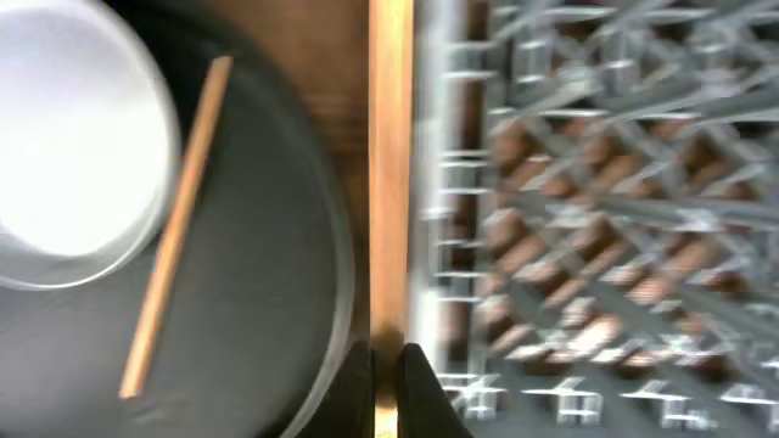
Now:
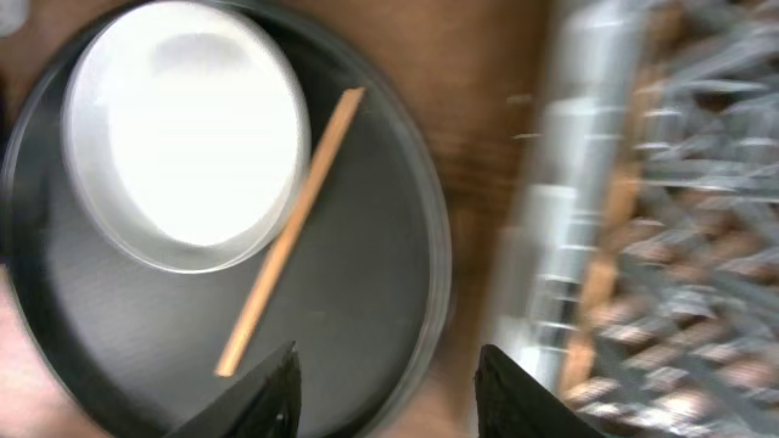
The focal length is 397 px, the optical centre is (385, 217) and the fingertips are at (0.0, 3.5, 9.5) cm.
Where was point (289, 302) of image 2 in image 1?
[190, 299]
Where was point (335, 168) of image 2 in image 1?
[216, 146]
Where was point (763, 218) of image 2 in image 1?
[637, 137]
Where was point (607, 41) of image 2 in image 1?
out of view
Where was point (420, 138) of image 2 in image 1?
[296, 100]
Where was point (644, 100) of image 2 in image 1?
[510, 34]
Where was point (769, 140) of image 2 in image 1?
[629, 61]
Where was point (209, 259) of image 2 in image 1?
[90, 266]
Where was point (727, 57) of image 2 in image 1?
out of view
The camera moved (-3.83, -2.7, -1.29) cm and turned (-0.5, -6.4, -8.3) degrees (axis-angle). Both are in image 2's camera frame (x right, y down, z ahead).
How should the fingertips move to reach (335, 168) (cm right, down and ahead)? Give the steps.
In image 1: (216, 146)
Lens distortion: small
With the camera's turn undone = (216, 146) rotated by (0.5, 6.4, 8.3) degrees = (277, 126)
Disparity in x = 277 - 335 = -58 px
Pixels from centre = 277 - 385 = -108 px
Depth = (focal length * move right - pixels from centre * move ahead) / disparity = (397 * (-3.83) - (-108) * (-1.29)) / (-58) = (-1520.51 - 139.32) / (-58) = -1659.83 / (-58) = 28.6 cm
Right of the camera = (x - centre x) * depth / focal length = (335 - 385) * 28.6 / 397 = -3.6 cm
Down from the camera = (y - centre y) * depth / focal length = (168 - 217) * 28.6 / 397 = -3.5 cm
From the fingertips = (right, down, depth) - fingertips = (-3.6, -3.5, 28.6) - (0.0, 3.5, 9.5) = (-3.6, -7.0, 19.1) cm
If I closed now, would that point be between the fingertips? no
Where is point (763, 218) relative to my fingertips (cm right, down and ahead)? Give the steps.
In image 1: (637, 137)
Lens distortion: small
With the camera's turn undone = (637, 137) rotated by (0.5, 6.4, 8.3) degrees = (715, 170)
Disparity in x = 715 - 763 = -48 px
Pixels from centre = 715 - 385 = 330 px
Depth = (focal length * move right - pixels from centre * move ahead) / disparity = (397 * (-3.83) - 330 * (-1.29)) / (-48) = (-1520.51 - (-425.7)) / (-48) = -1094.81 / (-48) = 22.8 cm
Right of the camera: about 22.0 cm
Down from the camera: about 0.0 cm
From the fingertips = (right, down, depth) - fingertips = (22.0, 0.0, 22.8) - (0.0, 3.5, 9.5) = (22.0, -3.5, 13.3) cm
If I closed now, would that point be between the fingertips? no
